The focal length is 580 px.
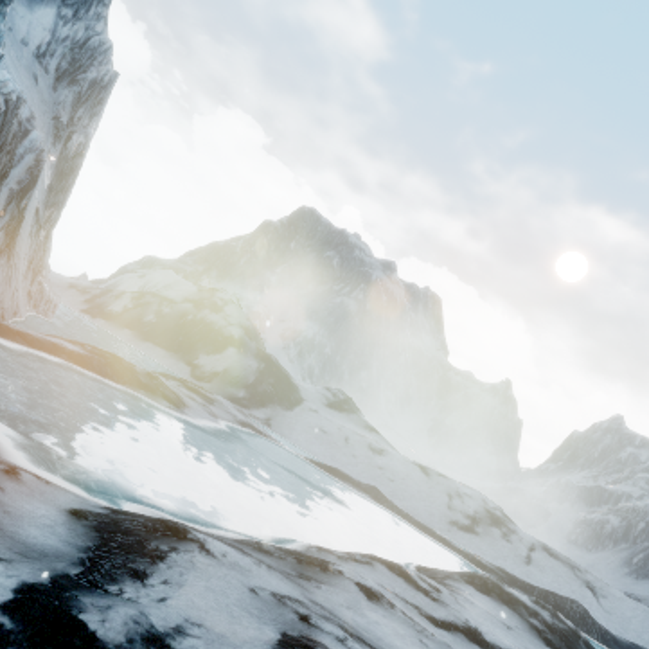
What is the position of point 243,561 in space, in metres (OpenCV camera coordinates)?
(-0.99, 2.92, 7.24)

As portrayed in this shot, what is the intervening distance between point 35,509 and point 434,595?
9465 mm

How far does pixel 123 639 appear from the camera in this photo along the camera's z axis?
14.7 ft

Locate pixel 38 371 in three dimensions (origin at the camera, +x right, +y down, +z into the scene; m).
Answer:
(-7.93, 1.28, 16.30)

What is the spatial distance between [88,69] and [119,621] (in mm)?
27616

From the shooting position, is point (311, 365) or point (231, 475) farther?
point (311, 365)

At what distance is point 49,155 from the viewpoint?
2473 centimetres

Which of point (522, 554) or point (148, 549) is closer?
point (148, 549)

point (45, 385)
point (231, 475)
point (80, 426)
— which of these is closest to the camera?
point (80, 426)

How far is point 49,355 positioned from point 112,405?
2.65 metres

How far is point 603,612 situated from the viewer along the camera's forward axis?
99.4 feet

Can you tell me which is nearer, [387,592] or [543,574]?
[387,592]

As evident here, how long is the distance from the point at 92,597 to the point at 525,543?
33221 mm

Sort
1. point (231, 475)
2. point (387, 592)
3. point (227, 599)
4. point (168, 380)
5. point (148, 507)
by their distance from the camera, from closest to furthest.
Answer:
1. point (227, 599)
2. point (148, 507)
3. point (387, 592)
4. point (231, 475)
5. point (168, 380)

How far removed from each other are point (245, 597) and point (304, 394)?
111 ft

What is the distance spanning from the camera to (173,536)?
7.17 metres

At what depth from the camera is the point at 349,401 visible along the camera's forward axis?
4375 centimetres

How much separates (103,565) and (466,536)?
96.4 ft

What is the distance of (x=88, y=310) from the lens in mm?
39339

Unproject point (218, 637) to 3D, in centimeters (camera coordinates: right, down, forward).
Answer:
(-90, 267, 505)

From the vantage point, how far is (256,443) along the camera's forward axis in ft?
85.2

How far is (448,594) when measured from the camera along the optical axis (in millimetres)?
13899

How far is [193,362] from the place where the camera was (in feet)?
124
